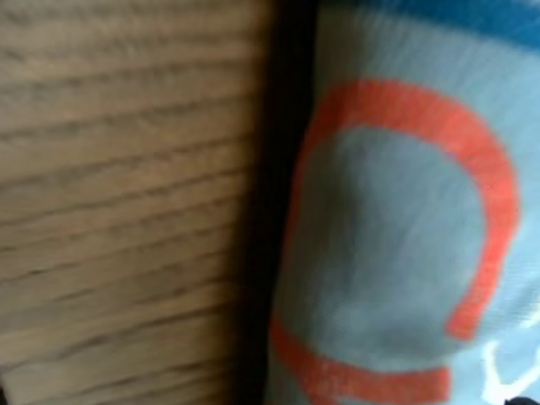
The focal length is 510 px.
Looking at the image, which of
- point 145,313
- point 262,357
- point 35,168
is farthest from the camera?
point 262,357

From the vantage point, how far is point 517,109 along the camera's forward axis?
90 mm

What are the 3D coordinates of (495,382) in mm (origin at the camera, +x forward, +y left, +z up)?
(115, -51, -41)

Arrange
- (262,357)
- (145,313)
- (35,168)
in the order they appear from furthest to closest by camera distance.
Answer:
(262,357)
(145,313)
(35,168)

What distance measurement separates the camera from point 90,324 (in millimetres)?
100

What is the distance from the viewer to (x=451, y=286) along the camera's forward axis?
0.099 meters

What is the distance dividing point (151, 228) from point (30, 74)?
1.43 inches

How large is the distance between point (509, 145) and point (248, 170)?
5.2 cm

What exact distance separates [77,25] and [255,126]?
0.134 feet

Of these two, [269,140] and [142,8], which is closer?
[142,8]

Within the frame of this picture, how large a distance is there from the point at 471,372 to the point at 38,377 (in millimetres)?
90

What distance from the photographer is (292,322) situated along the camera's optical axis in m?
0.105

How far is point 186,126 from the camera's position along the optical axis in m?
0.102

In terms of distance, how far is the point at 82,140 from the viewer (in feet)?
0.296

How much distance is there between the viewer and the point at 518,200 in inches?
3.81

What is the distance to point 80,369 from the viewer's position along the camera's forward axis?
102 mm

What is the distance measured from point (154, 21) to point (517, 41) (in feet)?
0.202

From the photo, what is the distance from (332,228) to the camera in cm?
9.7

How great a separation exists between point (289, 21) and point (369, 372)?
7.5 centimetres

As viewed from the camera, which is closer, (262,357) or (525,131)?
(525,131)

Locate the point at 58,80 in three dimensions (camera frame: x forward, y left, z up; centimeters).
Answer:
(8.5, 3.5, 2.0)

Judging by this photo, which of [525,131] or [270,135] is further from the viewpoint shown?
[270,135]

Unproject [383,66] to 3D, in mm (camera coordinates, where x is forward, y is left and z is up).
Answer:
(89, -19, 23)
